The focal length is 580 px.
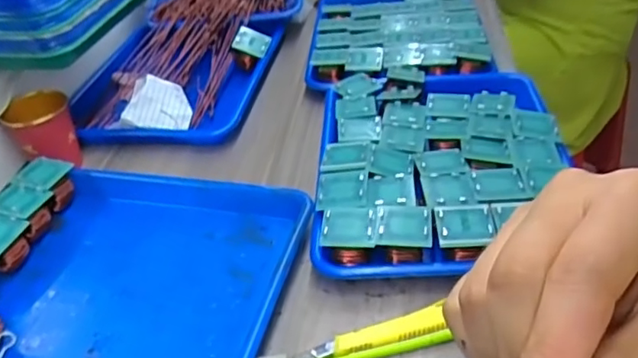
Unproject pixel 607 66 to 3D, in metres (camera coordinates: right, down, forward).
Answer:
(0.592, -0.231, 1.179)

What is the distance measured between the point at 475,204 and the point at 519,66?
0.762m

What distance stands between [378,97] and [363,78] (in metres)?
0.060

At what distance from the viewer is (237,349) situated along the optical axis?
17.57 inches

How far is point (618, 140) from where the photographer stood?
151.2cm

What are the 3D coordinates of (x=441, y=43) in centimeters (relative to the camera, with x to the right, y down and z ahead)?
(16.4, -18.3, 77.2)

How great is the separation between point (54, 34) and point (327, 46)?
1.199 feet

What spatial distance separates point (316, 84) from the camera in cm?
77.1

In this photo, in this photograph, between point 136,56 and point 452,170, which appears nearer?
point 452,170

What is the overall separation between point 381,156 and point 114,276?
282 mm

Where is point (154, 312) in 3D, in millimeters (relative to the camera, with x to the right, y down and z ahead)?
(-144, 118, 505)

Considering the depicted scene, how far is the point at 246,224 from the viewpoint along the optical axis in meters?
0.578

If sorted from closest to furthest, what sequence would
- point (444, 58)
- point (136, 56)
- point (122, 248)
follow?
1. point (122, 248)
2. point (444, 58)
3. point (136, 56)

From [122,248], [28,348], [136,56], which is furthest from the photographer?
[136,56]

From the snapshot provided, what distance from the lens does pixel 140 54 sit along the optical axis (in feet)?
2.895

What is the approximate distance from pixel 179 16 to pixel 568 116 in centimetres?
80.3

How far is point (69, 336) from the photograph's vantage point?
48.7 centimetres

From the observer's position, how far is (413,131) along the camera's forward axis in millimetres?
605

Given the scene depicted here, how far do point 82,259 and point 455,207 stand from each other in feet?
1.198

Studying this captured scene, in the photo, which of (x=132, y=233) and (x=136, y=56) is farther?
(x=136, y=56)

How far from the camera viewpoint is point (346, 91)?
0.686m

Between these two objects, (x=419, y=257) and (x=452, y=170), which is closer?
(x=419, y=257)

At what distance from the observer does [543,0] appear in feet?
3.854
